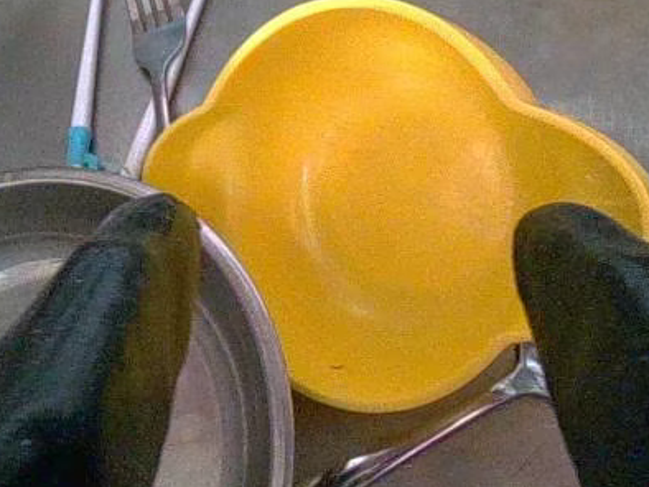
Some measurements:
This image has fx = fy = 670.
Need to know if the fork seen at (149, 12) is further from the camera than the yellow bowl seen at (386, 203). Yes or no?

yes

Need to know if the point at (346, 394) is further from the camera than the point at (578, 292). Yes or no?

yes

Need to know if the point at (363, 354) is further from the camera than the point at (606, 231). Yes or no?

yes

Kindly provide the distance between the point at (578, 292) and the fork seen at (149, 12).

approximately 0.216 m

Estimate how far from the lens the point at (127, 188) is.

approximately 0.194 m

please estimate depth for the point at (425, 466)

approximately 0.202 m

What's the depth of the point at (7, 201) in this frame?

approximately 0.193 m

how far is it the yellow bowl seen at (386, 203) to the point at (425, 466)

approximately 0.078 m

